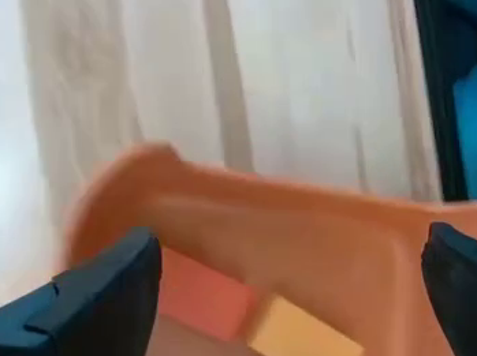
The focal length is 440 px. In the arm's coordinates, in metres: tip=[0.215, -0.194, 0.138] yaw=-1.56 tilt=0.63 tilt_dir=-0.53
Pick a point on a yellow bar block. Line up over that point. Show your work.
Yellow bar block: at (293, 338)
Where the gripper would land: (184, 249)
Offset right in the image ≈ 0.058 m
Offset up in the image ≈ -0.047 m
Image right, in the arm's axes = (cos(yaw), sin(yaw)) = (cos(-1.56), sin(-1.56)) = (0.011, -1.000)
Image up, in the arm's axes = (-sin(yaw), cos(yaw)) = (1.000, 0.011)
Move = offset right * image right + offset up * image up = 0.058 * (0.011, -1.000) + (-0.047) * (1.000, 0.011) = (-0.046, -0.059) m
Target = tip + move = (0.215, -0.194) + (-0.046, -0.059) = (0.169, -0.253) m
Length of the move = sqrt((-0.046)^2 + (-0.059)^2) = 0.075 m
Already lined up (within 0.02 m)? 0.075 >= 0.02, so no
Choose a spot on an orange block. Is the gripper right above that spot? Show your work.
Orange block: at (205, 298)
Where the gripper would land: (184, 249)
Offset right in the image ≈ 0.010 m
Offset up in the image ≈ -0.024 m
Image right, in the arm's axes = (cos(yaw), sin(yaw)) = (cos(-1.56), sin(-1.56)) = (0.011, -1.000)
Image up, in the arm's axes = (-sin(yaw), cos(yaw)) = (1.000, 0.011)
Move = offset right * image right + offset up * image up = 0.010 * (0.011, -1.000) + (-0.024) * (1.000, 0.011) = (-0.024, -0.010) m
Target = tip + move = (0.215, -0.194) + (-0.024, -0.010) = (0.191, -0.204) m
Length of the move = sqrt((-0.024)^2 + (-0.010)^2) = 0.026 m
Lined up (within 0.02 m)? 0.026 >= 0.02, so no
